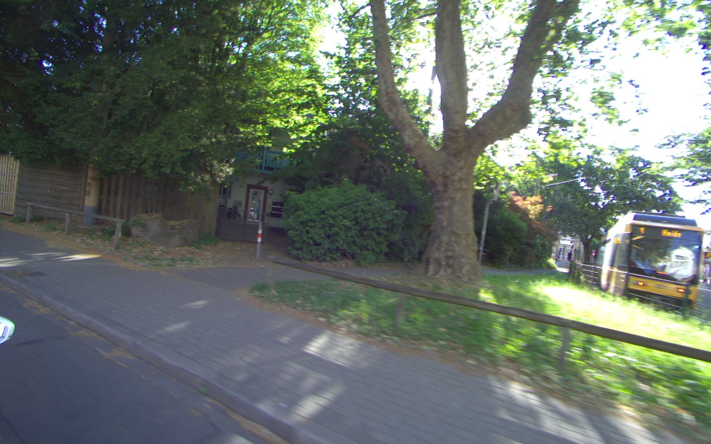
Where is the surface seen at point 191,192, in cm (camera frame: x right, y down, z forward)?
(-449, -103, 990)

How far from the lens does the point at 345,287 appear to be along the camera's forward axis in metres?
7.16

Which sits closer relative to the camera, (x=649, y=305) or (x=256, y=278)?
(x=256, y=278)

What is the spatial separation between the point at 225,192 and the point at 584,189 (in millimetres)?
30833

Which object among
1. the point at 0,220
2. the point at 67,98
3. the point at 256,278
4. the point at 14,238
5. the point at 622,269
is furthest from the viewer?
the point at 622,269

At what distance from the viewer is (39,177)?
11.1 metres

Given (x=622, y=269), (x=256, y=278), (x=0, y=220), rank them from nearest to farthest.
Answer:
(x=256, y=278) → (x=0, y=220) → (x=622, y=269)

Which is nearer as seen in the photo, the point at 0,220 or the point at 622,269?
the point at 0,220

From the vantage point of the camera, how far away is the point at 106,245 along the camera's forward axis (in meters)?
8.44

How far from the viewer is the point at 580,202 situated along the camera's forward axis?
33945 millimetres

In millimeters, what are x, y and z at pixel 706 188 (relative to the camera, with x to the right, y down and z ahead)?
(18878, -2280, 19737)

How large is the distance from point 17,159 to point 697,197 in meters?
30.0

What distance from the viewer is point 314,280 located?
24.3ft

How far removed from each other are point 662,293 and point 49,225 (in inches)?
668

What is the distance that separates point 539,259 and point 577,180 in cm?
1404

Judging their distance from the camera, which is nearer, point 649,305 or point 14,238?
point 14,238

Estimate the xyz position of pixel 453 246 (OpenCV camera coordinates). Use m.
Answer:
(2.55, 0.36, 9.63)

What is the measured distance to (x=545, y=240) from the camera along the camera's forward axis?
28.4 meters

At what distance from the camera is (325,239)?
10.1 metres

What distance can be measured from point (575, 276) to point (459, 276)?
1103 cm

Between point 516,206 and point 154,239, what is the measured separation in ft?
70.8

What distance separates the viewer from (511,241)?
70.2 feet

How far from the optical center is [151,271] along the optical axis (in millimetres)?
6754
